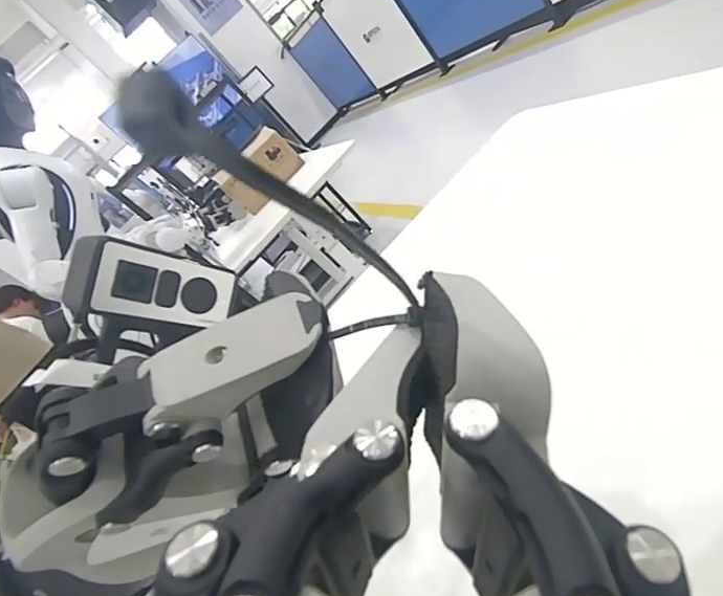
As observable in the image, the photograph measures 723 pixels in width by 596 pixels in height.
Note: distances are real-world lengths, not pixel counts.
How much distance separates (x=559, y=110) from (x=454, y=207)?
17.9cm

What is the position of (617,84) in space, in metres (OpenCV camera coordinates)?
(1.033, -0.849, 1.758)

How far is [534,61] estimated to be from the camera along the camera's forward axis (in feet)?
8.218

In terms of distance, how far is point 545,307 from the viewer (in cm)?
35.8

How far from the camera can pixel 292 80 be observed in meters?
5.172

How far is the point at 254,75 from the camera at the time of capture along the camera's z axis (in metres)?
4.992

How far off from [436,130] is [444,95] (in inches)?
20.43

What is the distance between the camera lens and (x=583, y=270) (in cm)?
35.3

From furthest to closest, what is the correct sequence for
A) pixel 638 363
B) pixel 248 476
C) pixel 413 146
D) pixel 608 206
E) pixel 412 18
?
pixel 412 18 → pixel 413 146 → pixel 608 206 → pixel 638 363 → pixel 248 476

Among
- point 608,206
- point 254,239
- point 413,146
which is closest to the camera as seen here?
point 608,206

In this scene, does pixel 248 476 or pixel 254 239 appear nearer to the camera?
pixel 248 476

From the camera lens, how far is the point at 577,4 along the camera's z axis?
252.0cm

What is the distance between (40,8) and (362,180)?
3.957 meters

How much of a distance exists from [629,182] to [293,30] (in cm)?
526.7

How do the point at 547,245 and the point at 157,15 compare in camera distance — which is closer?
the point at 547,245

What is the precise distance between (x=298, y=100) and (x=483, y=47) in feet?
7.923

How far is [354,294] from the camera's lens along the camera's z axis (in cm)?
62.9

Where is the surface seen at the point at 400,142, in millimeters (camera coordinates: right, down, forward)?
(317, -1041, 3201)

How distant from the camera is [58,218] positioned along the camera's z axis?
1.488m

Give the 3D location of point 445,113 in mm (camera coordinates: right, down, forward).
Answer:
(575, -1158, 2954)

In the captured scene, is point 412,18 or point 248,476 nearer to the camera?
point 248,476

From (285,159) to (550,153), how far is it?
4.562 feet

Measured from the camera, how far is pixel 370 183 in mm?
3081
